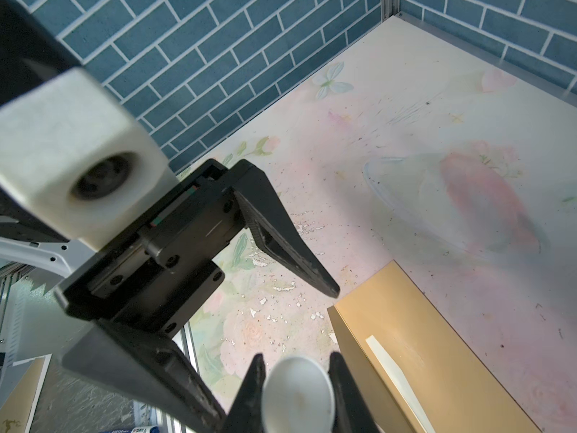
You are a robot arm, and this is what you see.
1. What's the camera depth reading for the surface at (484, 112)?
414 millimetres
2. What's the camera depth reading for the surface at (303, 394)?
72 millimetres
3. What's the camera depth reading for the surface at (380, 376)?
309 millimetres
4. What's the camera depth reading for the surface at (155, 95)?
564 millimetres
